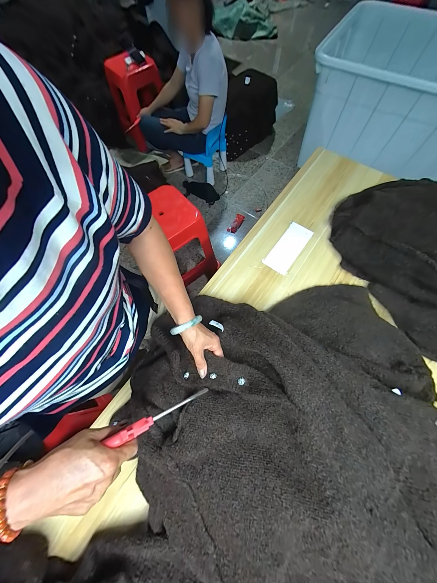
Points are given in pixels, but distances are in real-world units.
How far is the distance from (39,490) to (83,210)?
0.304 metres

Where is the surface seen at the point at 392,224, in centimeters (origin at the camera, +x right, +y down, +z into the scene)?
(46.5, -18.0, 54.9)

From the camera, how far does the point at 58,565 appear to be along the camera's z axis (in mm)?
384

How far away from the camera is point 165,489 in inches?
14.70

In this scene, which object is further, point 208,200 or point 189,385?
point 208,200

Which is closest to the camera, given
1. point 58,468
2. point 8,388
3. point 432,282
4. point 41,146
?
point 41,146

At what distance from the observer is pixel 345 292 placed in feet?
1.887

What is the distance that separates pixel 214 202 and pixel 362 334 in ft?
4.527

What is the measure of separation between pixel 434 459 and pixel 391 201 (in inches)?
23.39

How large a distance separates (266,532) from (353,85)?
1646 mm

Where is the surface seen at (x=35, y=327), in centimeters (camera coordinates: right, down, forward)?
(-17.0, 3.4, 19.2)

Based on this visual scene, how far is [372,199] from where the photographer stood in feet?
1.958

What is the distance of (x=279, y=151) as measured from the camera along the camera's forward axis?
1791 mm

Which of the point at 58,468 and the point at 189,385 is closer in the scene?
the point at 58,468

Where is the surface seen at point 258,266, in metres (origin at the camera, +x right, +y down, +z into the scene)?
(0.122, -0.074, 0.621)

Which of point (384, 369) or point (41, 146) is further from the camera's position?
point (384, 369)

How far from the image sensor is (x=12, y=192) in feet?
0.497

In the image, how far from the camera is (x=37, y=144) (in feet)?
0.523

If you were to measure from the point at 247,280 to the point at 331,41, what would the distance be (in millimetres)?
1836

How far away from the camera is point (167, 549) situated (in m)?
0.359

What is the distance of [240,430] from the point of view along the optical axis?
1.224 ft

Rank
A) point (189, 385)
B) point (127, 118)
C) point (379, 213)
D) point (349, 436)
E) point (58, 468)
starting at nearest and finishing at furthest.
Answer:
point (58, 468) → point (349, 436) → point (189, 385) → point (379, 213) → point (127, 118)

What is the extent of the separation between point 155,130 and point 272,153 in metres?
1.010
